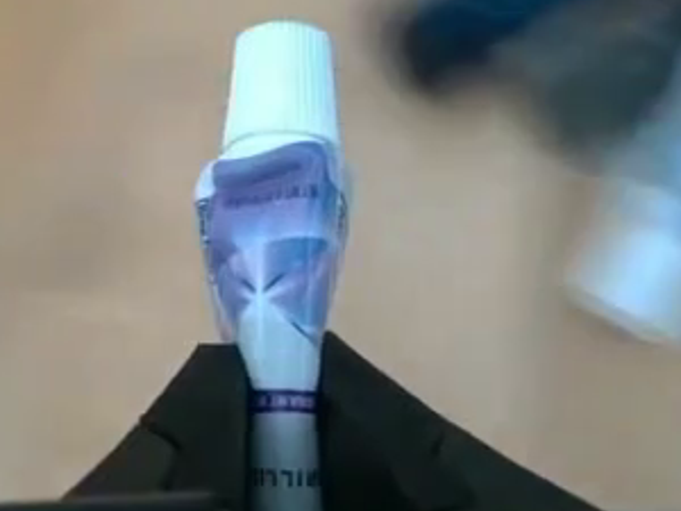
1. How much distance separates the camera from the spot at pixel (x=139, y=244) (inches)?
About 8.0in.
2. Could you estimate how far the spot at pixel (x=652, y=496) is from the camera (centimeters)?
About 18.1cm.
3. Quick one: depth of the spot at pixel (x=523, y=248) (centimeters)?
About 19.9cm.
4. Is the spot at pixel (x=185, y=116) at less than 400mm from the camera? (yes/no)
Yes.
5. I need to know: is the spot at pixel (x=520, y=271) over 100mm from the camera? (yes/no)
Yes.
